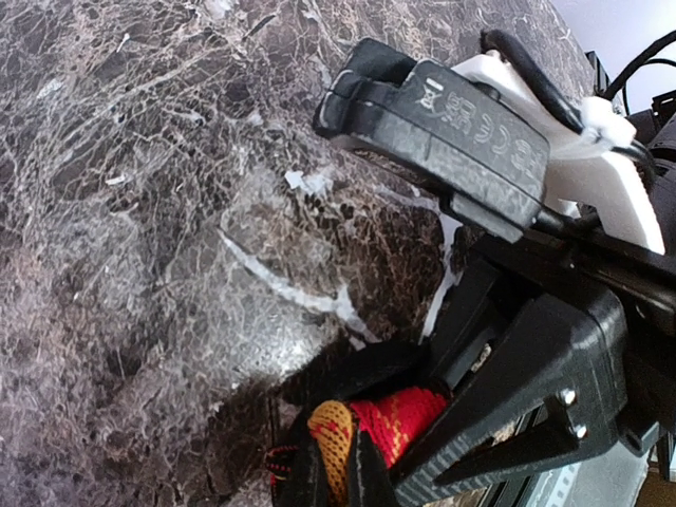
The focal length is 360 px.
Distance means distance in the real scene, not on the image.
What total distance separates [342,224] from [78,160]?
0.294ft

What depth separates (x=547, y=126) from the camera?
6.5cm

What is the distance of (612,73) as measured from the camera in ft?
1.303

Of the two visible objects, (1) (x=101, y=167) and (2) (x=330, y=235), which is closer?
(1) (x=101, y=167)

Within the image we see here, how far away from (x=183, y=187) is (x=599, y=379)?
5.12 inches

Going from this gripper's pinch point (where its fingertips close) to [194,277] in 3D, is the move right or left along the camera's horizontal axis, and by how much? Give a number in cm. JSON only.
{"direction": "left", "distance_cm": 4.1}

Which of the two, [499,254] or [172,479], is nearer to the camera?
[172,479]

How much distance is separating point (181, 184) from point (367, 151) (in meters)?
0.062

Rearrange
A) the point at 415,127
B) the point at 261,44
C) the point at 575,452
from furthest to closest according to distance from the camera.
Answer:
the point at 261,44
the point at 575,452
the point at 415,127

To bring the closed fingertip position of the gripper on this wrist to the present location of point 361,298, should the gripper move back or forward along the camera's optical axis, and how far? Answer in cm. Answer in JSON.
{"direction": "forward", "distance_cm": 3.5}

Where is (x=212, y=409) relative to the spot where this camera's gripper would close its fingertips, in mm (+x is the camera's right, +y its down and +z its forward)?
(-37, -8, 6)

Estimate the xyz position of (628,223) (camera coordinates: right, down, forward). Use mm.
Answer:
(79, -8, 72)

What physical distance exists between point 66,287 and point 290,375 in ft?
0.241

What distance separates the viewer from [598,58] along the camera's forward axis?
38.9 cm

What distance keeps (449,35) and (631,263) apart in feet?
0.553

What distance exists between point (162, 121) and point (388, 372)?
0.107 meters

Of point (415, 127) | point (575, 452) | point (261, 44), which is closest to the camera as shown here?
point (415, 127)

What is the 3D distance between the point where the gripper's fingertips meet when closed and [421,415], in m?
0.027

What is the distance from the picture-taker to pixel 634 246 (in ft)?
0.243

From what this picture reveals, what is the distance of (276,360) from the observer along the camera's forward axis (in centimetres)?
11.0

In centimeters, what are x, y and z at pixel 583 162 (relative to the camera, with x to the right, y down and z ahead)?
(6.1, -2.2, 7.0)

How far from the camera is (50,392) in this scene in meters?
0.075

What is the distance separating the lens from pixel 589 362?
7.1 centimetres

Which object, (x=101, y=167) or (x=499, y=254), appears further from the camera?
(x=499, y=254)

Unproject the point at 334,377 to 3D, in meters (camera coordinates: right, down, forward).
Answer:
(0.002, 0.039, 0.111)

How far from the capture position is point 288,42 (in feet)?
0.409

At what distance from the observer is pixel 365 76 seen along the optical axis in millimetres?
65
